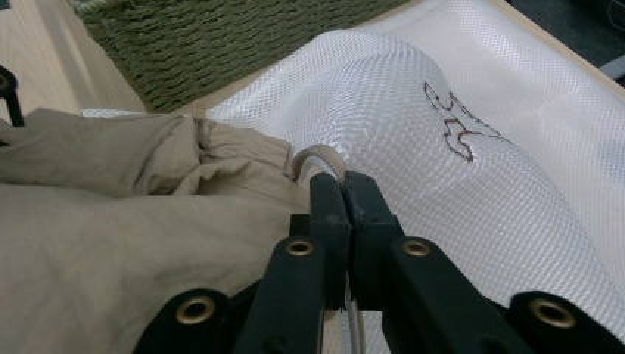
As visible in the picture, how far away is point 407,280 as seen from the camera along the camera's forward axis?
6.2cm

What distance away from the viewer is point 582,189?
0.276 metres

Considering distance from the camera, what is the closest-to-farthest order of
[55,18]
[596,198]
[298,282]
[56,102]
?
[298,282] → [596,198] → [56,102] → [55,18]

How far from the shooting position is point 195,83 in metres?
0.300

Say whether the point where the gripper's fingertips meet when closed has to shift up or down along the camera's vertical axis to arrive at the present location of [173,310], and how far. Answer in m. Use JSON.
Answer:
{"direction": "down", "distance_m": 0.017}

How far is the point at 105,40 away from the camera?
0.225m

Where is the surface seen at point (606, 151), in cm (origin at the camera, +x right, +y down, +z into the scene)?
(27.2, -2.3, 29.4)

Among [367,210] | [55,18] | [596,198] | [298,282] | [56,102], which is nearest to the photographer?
[298,282]

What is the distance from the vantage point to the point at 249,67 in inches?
12.77

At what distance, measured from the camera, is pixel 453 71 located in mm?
334

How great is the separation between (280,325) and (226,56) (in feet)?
0.954

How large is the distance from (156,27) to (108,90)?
0.124 metres

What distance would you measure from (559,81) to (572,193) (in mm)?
130

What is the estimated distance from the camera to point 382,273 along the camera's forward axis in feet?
0.252

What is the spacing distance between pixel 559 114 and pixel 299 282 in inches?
14.18

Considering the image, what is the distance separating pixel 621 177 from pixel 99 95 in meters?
0.495

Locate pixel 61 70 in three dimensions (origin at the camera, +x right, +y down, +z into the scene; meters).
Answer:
(-0.262, -0.111, 0.333)

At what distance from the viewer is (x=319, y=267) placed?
6.5cm

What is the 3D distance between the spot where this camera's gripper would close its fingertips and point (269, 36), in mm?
245

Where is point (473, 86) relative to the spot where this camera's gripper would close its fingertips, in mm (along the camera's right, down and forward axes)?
(156, -99, 213)

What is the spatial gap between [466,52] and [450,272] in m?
0.351

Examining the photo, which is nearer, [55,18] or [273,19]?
[273,19]

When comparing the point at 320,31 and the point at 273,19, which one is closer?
the point at 273,19

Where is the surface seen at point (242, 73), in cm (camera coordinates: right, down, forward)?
(-7.0, -10.5, 32.4)

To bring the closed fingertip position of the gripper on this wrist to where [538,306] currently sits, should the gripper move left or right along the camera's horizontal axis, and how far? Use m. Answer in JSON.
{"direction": "right", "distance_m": 0.032}

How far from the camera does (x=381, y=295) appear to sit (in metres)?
0.079

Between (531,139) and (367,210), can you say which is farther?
(531,139)
